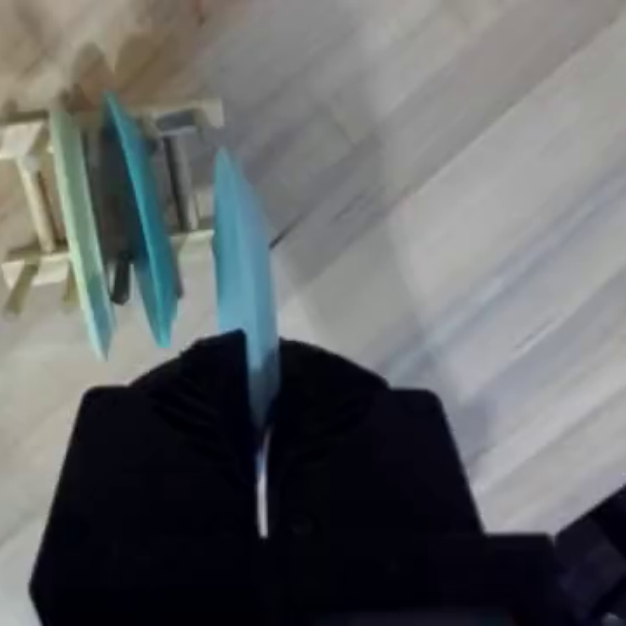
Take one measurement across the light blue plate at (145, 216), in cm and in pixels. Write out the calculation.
True size ≈ 9.3 cm
Edges: (120, 104), (170, 339)
Size in pixels = √((170 - 120)² + (339 - 104)²) = 240 px
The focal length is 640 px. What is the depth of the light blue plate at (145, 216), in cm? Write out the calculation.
Distance from the camera = focal length · true size / size in pixels = 640 · 9.3 / 240 = 24.8 cm
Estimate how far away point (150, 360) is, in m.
0.383
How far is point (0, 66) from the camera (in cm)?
30.5
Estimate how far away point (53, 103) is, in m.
0.315
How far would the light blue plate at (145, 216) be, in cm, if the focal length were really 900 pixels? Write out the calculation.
Distance from the camera = focal length · true size / size in pixels = 900 · 9.3 / 240 = 34.9 cm
